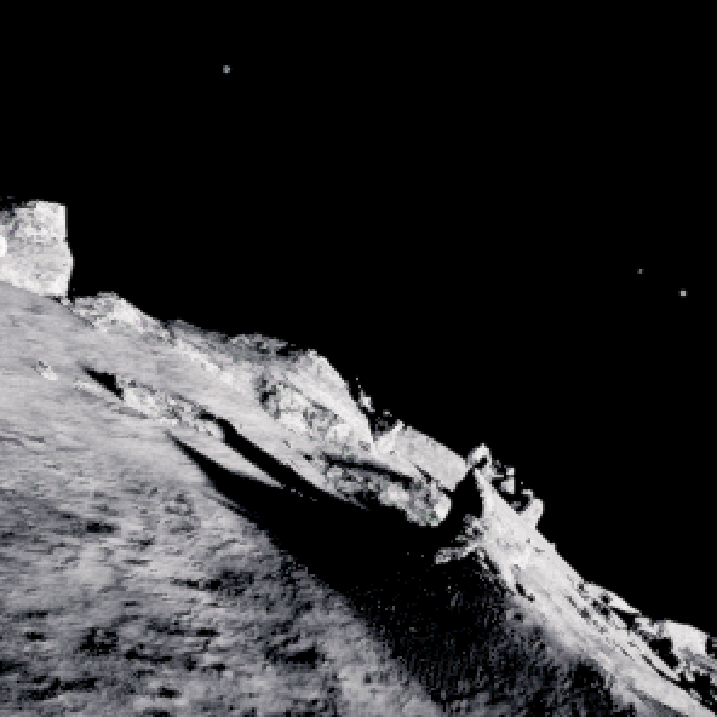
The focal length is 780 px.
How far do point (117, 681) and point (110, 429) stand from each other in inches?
645

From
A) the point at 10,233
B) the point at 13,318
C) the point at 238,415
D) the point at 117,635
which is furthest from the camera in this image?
the point at 10,233

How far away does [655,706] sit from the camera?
2247cm

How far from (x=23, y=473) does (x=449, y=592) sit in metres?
12.9

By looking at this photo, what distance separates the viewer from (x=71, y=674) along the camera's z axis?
34.4 ft

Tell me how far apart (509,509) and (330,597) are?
5591 cm

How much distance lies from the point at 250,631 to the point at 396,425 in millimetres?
36226

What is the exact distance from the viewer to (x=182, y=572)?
59.5 feet

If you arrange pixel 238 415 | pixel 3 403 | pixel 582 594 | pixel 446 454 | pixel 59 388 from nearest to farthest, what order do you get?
pixel 3 403, pixel 59 388, pixel 238 415, pixel 582 594, pixel 446 454

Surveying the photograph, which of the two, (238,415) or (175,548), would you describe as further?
(238,415)

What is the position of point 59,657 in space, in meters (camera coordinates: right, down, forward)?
(-4.52, 4.55, 10.86)

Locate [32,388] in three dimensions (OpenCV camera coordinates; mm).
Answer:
(-11340, 1107, 25564)

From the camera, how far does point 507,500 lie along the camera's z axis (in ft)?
268

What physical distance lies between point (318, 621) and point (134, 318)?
2922 centimetres

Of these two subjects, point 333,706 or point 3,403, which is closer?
point 333,706

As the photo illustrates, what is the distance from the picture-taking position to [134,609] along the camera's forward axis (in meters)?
14.4

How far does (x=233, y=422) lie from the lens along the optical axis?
3787cm

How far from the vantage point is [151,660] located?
12.5 meters

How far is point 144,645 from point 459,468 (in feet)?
189

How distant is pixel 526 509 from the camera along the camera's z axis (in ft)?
257

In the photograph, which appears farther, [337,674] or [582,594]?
[582,594]

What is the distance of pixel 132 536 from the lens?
18.7 meters

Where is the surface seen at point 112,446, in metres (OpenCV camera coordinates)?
(-8.27, 3.03, 24.87)
